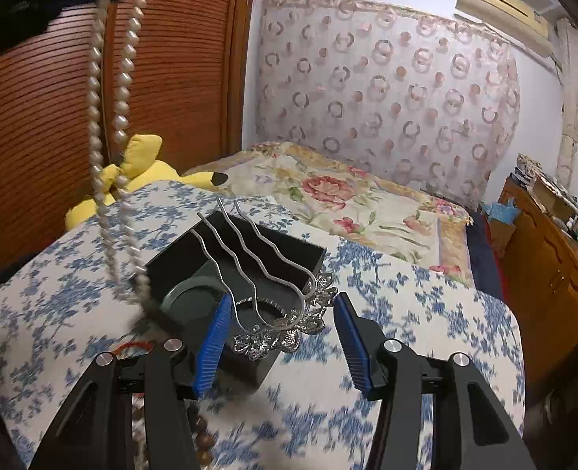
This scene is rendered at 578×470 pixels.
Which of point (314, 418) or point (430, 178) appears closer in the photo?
point (314, 418)

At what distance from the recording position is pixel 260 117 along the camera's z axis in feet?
6.946

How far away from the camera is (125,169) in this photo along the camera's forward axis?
21.42 inches

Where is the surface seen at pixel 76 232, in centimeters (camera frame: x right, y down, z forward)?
(-34.7, -0.5, 28.5)

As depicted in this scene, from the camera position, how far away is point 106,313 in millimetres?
193

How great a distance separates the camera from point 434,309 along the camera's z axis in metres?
0.239

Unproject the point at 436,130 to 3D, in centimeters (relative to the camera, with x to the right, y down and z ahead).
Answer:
(116.0, -82.1, 152.7)

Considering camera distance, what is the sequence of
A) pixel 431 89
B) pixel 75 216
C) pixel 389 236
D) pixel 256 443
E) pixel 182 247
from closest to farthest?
pixel 256 443
pixel 182 247
pixel 75 216
pixel 389 236
pixel 431 89

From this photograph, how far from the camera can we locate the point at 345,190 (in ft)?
3.698

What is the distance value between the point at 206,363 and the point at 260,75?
2365mm

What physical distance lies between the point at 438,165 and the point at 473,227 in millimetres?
902

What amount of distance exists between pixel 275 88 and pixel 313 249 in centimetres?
214.2

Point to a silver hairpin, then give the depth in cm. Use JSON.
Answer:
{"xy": [266, 274], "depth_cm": 25.2}

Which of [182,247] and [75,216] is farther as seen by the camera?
[75,216]

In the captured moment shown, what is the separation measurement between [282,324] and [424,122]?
2.009 m

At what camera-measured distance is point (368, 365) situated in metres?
0.068

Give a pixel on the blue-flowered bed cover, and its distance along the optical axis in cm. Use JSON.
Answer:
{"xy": [422, 327], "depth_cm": 22.0}

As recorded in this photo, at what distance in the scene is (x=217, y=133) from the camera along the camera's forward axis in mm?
1229

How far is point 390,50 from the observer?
1.350m
